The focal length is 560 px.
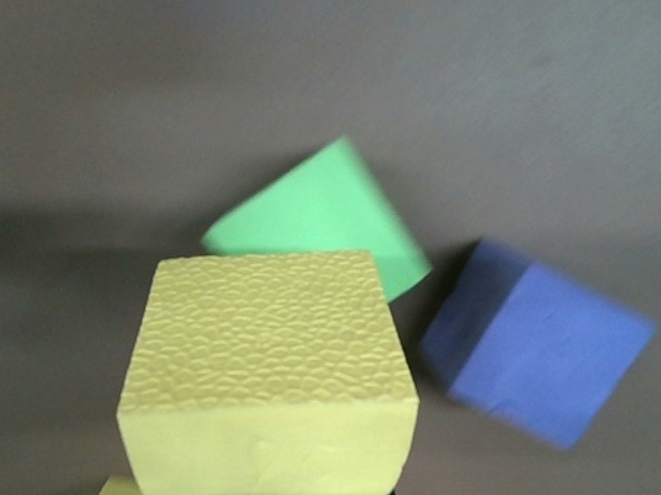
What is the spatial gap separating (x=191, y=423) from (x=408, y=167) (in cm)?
18.3

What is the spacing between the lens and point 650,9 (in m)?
0.257

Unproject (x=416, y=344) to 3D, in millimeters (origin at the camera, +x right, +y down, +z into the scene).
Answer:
(42, 48, 275)

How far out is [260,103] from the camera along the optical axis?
0.834 feet

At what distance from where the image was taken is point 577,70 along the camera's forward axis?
0.851ft

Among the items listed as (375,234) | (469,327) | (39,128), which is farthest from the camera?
(39,128)

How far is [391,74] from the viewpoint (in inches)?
10.05

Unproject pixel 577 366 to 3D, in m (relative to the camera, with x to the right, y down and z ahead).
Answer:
(0.096, 0.046, 0.218)

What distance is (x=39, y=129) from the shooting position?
9.87 inches

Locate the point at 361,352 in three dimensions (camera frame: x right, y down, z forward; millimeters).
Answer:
(6, 23, 120)

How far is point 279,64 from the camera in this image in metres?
0.252

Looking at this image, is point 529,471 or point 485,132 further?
point 529,471

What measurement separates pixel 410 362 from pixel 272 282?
151 millimetres

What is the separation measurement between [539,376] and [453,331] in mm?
40

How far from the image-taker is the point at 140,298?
26.6 cm

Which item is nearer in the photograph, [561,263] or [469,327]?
[469,327]

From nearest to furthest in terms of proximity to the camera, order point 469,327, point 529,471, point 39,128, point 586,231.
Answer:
point 469,327, point 39,128, point 586,231, point 529,471

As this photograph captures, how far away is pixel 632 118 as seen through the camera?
0.867ft

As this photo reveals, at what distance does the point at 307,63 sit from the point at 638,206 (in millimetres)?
169

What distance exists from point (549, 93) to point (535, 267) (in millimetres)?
94

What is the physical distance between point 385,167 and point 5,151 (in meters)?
0.173

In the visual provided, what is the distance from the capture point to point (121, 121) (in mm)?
252

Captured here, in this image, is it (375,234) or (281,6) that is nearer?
(375,234)
